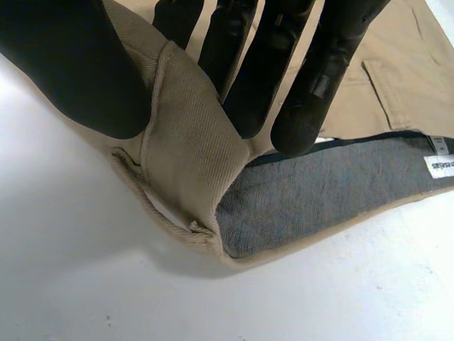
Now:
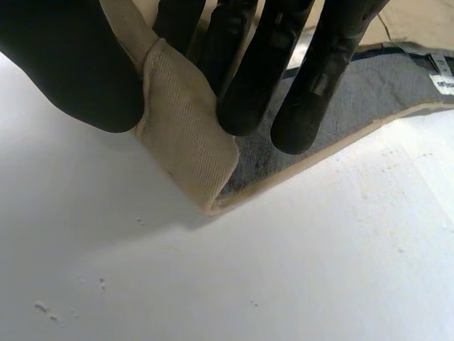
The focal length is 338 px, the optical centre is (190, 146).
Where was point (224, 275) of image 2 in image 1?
[216, 312]
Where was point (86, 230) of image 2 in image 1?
[95, 271]
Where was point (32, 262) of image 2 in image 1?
[48, 302]
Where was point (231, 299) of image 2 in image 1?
[222, 334]
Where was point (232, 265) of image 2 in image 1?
[223, 302]
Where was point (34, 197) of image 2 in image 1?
[50, 242]
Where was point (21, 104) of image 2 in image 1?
[40, 155]
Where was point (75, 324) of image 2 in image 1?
out of view
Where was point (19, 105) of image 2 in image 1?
[37, 157]
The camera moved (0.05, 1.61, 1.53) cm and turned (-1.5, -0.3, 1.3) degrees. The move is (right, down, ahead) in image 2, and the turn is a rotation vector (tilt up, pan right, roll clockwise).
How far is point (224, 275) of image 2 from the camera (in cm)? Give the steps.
In image 1: (216, 312)
Lens distortion: small
Without the rotation = (216, 312) rotated by (1.5, 0.3, -1.3) degrees = (221, 301)
Shift in y = 301 - 275 = 26 px
Pixels from centre = 301 - 146 = 155 px
Depth = (focal length · move down - pixels from centre · move ahead) / shift = (338 · 1.61 - 155 · 1.53) / 26 = (544.18 - 237.15) / 26 = 307.03 / 26 = 11.8 cm
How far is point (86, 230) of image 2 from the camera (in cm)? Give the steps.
In image 1: (95, 271)
Lens distortion: small
Without the rotation = (95, 271) rotated by (1.5, 0.3, -1.3) degrees = (101, 263)
Shift in y = 263 - 230 = 33 px
Pixels from centre = 263 - 146 = 117 px
Depth = (focal length · move down - pixels from centre · move ahead) / shift = (338 · 1.61 - 117 · 1.53) / 33 = (544.18 - 179.01) / 33 = 365.17 / 33 = 11.1 cm
